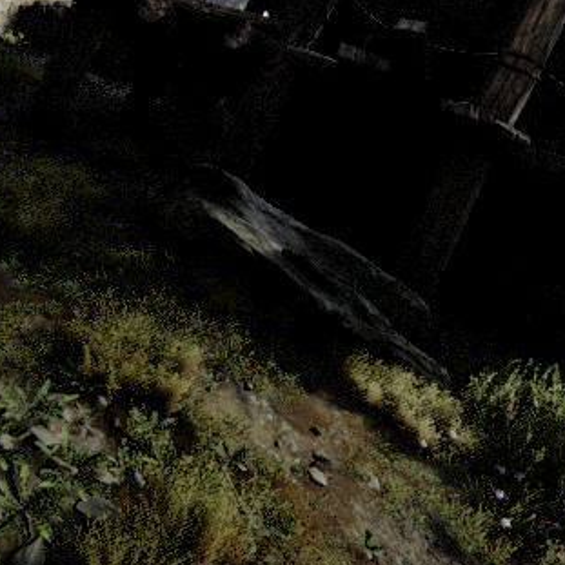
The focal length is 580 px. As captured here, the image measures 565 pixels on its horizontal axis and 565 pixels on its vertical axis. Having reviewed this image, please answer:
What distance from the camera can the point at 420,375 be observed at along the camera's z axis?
509 cm

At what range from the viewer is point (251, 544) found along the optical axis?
2478mm

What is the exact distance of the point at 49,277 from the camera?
3.64 metres

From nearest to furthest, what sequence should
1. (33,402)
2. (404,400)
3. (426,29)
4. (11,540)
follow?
(11,540) < (33,402) < (404,400) < (426,29)

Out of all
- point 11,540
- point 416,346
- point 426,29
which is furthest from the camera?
point 416,346

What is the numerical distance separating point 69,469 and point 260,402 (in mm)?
1428

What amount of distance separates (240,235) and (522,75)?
11.3ft

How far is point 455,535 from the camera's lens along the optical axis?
11.7 feet

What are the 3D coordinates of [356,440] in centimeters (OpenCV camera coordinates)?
(47, 94, 392)

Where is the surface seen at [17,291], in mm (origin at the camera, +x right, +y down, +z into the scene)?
(-1554, 19, 3522)

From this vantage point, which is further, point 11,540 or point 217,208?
point 217,208

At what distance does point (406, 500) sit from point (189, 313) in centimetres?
186

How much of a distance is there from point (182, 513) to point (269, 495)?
0.71 metres

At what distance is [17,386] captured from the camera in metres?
2.86

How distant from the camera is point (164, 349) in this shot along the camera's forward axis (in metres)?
3.59

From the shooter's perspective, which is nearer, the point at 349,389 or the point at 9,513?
the point at 9,513

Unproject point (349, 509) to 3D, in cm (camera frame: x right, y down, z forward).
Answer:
(35, 112, 328)

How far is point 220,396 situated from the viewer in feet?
11.8

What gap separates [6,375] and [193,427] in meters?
0.95

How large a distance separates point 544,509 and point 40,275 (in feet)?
12.2

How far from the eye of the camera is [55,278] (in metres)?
3.81

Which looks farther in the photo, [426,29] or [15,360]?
[426,29]

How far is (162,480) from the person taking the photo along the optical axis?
250 cm
